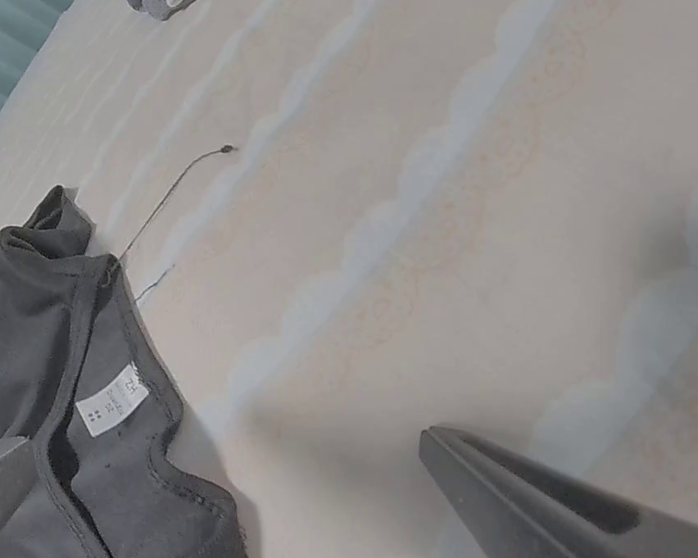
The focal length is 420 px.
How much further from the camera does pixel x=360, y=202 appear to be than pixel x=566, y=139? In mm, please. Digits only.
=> 28
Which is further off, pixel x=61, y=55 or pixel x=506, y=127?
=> pixel x=61, y=55
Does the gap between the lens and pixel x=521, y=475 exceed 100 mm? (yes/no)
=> no
